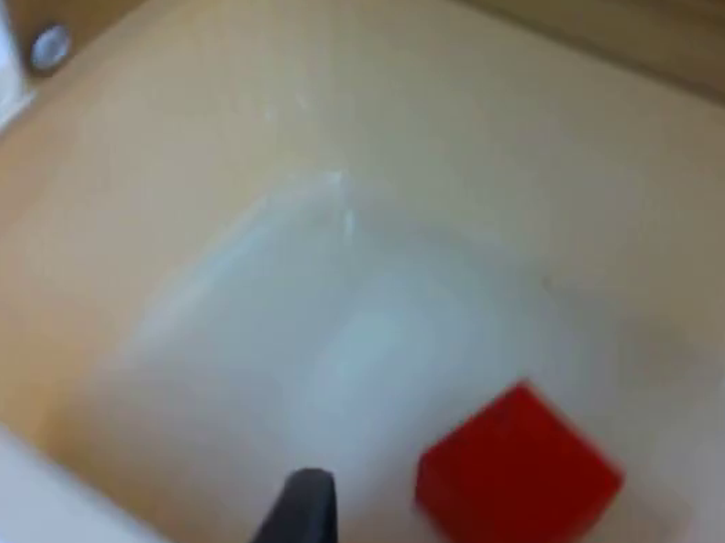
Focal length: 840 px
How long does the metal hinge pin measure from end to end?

about 0.7 in

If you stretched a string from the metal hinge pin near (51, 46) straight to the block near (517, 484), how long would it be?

about 8.1 in

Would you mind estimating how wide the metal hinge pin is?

about 0.5 in

